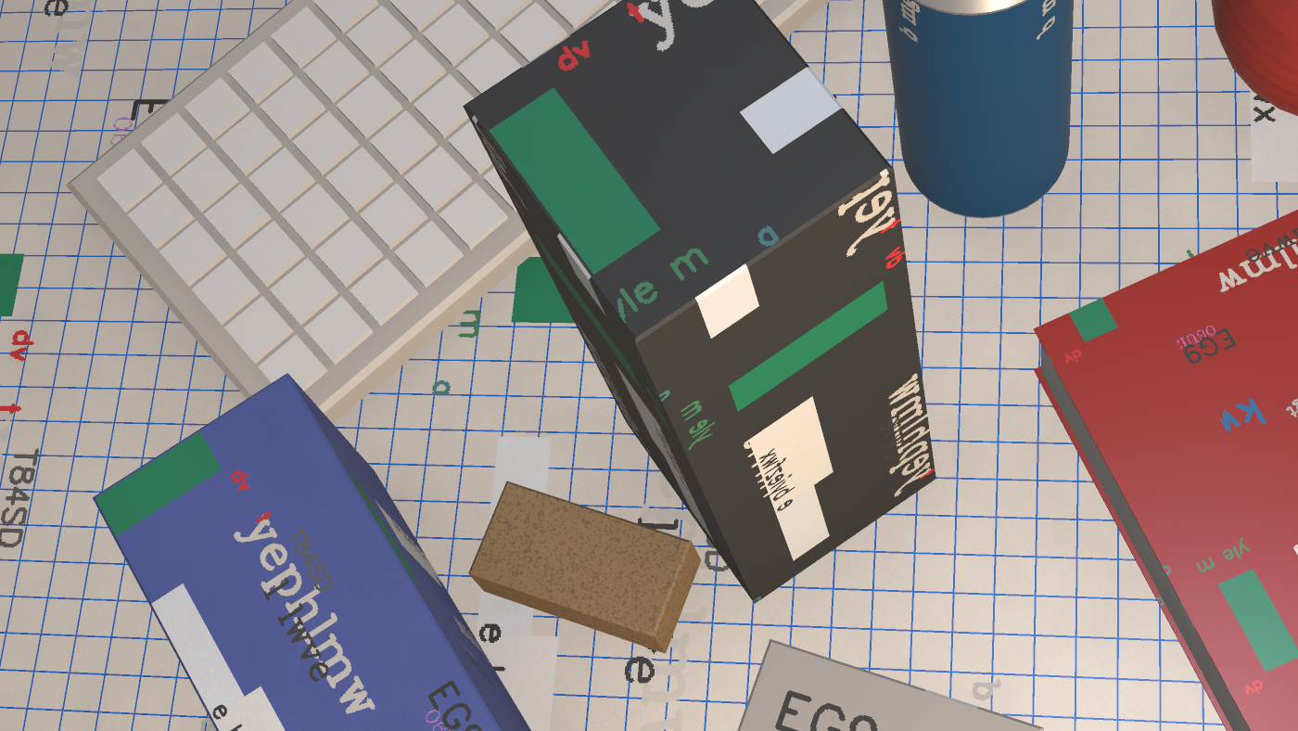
Prompt: The point at (261, 402) or the point at (815, 0): which one is nearer the camera?
Response: The point at (261, 402).

Prompt: How far into the scene is the box @ (586, 566), counting from the camera?
Response: ~64.1 centimeters.

Prompt: Camera-to-point at (1247, 144) range?
Response: ~67.9 centimeters.

Prompt: Which is nearer to the camera, would you say: the point at (47, 675) or the point at (304, 539)?
Response: The point at (304, 539).

Prompt: I'd like the distance from the camera to the point at (738, 591).
Response: ~65.3 centimeters.

Prompt: If I'm looking through this camera, how far away is the point at (266, 215)?
Response: ~70.9 centimeters.

Prompt: For the log: distance between the point at (304, 539) and the box @ (586, 566)?
Response: ~9.4 centimeters.

